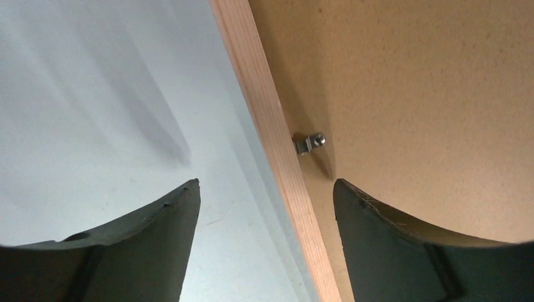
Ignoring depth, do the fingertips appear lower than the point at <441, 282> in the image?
No.
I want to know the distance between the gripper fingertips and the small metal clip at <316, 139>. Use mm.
37 mm.
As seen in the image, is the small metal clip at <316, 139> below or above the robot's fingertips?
Above.
